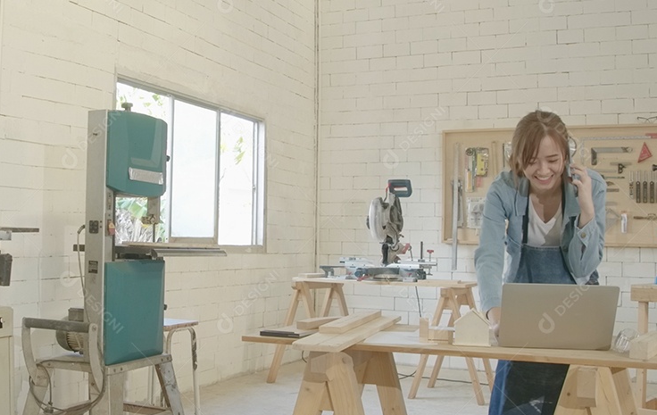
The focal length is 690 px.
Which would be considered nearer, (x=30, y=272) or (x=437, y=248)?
(x=30, y=272)

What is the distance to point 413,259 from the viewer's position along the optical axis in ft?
20.1

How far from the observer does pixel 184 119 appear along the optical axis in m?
5.06

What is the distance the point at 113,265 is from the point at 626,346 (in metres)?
2.08

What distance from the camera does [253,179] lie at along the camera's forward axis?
5.99m

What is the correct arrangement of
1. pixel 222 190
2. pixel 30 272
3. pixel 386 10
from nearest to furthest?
pixel 30 272 < pixel 222 190 < pixel 386 10

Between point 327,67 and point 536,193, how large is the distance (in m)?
4.66

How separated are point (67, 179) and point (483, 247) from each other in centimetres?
258

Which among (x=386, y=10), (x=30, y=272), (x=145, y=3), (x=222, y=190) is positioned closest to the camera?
(x=30, y=272)

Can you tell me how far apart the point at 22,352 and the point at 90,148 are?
1.15 m

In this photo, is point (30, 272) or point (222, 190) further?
point (222, 190)

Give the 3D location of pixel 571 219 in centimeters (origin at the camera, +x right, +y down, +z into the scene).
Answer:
(84, 4, 235)

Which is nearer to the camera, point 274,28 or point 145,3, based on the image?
point 145,3

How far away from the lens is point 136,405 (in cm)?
342

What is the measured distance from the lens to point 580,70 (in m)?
5.99

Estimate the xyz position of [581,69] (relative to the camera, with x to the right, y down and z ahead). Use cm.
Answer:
(220, -120, 599)

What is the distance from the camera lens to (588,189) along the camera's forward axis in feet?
7.51

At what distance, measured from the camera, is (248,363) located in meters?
5.74

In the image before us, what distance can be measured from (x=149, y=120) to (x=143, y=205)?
1.85 metres

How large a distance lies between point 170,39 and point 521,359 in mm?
3726

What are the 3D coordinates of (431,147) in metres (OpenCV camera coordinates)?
(0.96, -0.56, 6.41)

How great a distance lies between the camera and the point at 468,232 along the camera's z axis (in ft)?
20.4

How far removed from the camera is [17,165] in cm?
366
